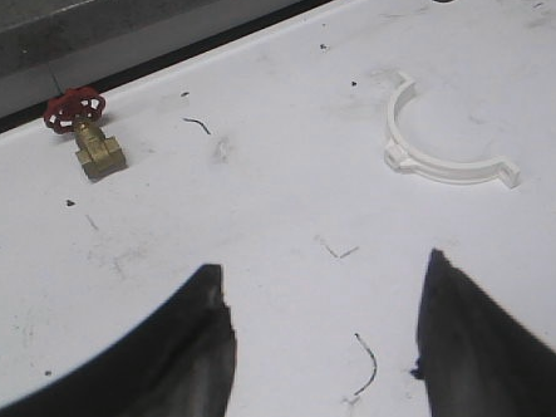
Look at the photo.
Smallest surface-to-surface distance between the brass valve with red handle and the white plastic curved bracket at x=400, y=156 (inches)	8.4
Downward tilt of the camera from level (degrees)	53
